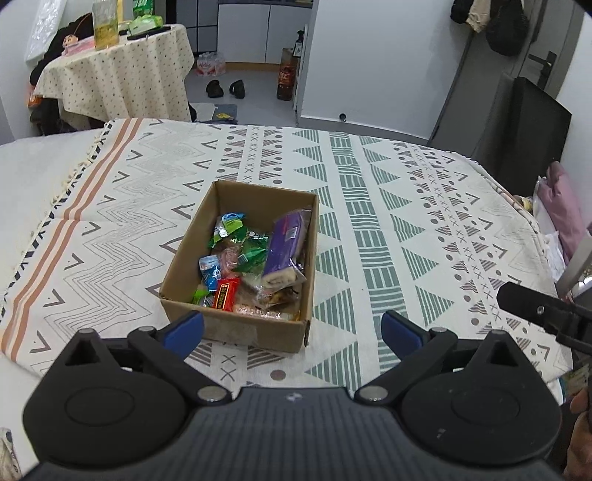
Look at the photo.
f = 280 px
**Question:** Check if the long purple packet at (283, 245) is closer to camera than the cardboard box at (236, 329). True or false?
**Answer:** False

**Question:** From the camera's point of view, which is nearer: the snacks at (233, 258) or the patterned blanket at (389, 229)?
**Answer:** The snacks

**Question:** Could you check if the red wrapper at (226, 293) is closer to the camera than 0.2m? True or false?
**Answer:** False

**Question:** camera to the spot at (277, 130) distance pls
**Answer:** Approximately 68.1cm

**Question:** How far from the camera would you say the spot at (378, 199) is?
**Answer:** Approximately 54.8cm

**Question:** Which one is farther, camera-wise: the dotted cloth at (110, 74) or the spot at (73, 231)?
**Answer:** The dotted cloth at (110, 74)

